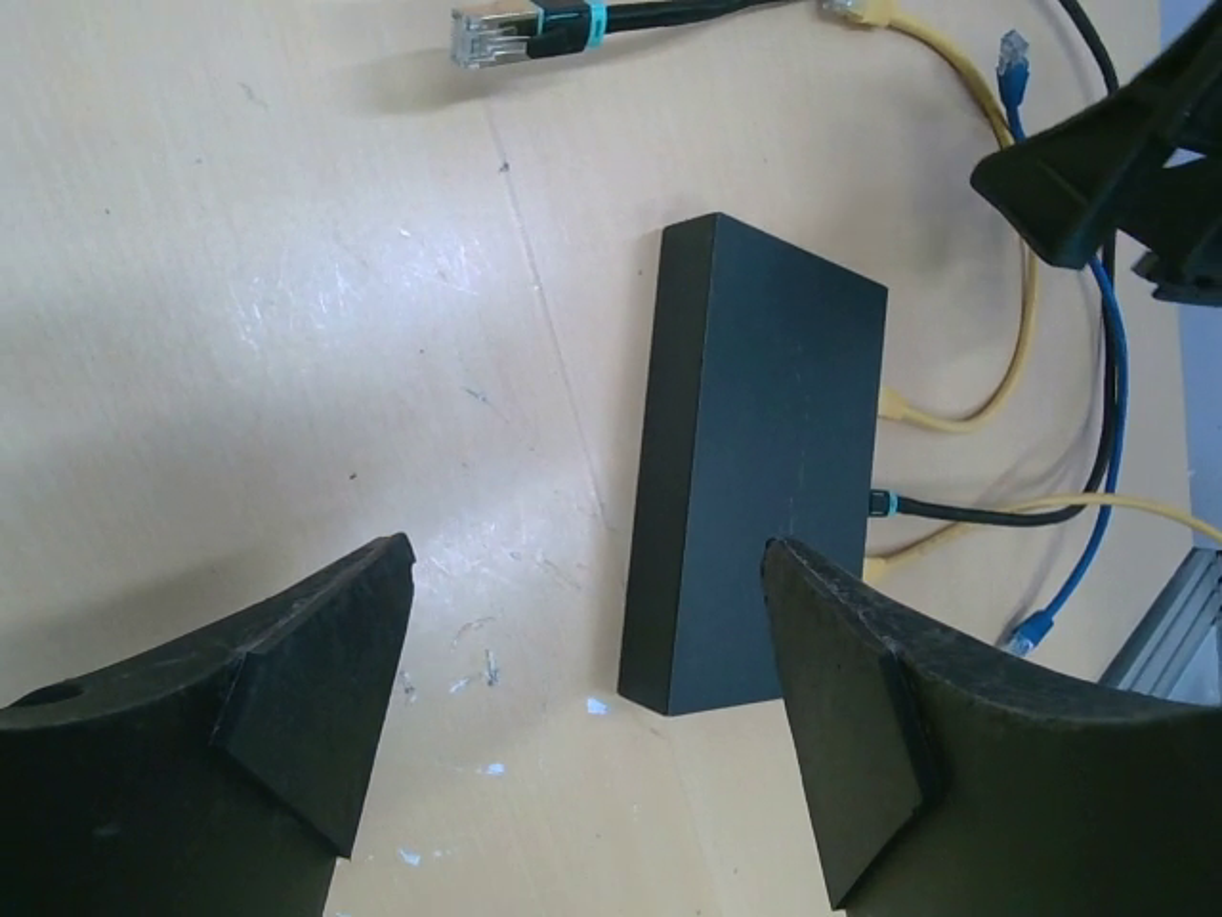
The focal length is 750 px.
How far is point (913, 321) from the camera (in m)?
0.349
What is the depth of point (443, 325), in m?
0.201
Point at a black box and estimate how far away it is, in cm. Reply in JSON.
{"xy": [766, 362], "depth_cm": 24.7}
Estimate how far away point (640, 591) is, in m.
0.241
